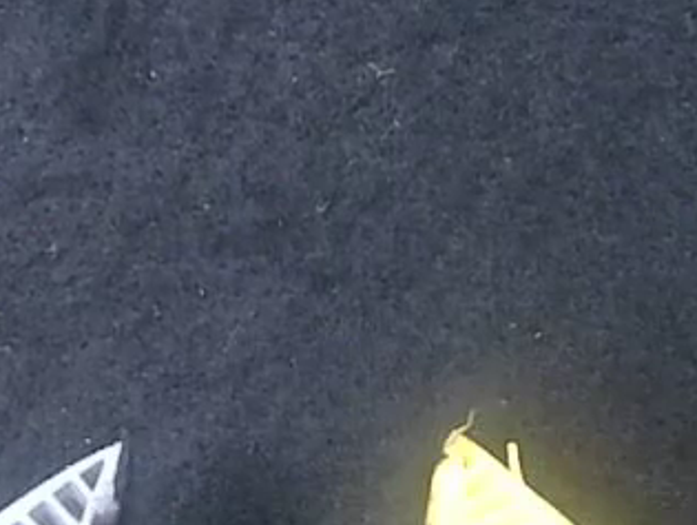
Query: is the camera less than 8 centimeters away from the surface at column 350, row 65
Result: no
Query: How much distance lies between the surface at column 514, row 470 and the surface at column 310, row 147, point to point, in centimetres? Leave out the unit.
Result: 6
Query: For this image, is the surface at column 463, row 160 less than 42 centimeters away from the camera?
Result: yes
